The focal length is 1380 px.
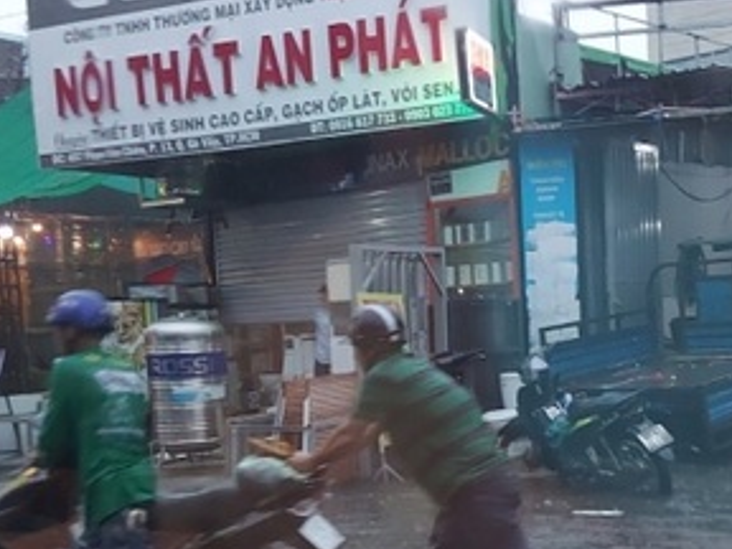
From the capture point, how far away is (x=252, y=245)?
1753 centimetres

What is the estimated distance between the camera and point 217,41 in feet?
51.6

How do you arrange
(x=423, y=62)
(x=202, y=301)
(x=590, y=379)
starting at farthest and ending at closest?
(x=202, y=301) > (x=423, y=62) > (x=590, y=379)

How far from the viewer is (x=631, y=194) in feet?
53.1

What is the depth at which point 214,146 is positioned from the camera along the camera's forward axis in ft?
51.8

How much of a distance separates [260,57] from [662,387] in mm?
6350

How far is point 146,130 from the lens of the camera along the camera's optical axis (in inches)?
642

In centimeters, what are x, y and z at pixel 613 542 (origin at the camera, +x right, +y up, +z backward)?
(161, -174, -877)

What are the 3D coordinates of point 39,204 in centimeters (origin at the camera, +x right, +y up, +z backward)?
(-505, 105, -2213)

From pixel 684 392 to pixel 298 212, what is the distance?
6845mm

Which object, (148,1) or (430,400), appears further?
(148,1)

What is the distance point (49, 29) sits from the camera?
1697 centimetres

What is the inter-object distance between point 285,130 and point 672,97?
4181mm

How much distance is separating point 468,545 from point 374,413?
0.73 metres

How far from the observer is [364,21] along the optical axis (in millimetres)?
14770

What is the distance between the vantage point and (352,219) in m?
16.4

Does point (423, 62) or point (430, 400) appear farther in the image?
point (423, 62)

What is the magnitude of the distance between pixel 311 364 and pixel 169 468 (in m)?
1.84

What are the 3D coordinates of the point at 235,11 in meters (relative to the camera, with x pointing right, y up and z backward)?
(-1.41, 2.84, -15.60)

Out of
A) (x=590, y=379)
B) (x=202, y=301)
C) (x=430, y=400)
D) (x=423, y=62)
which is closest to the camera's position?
(x=430, y=400)

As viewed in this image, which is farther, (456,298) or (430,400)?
(456,298)

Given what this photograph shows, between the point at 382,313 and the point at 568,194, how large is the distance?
30.2ft

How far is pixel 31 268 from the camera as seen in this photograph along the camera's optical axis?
77.6ft
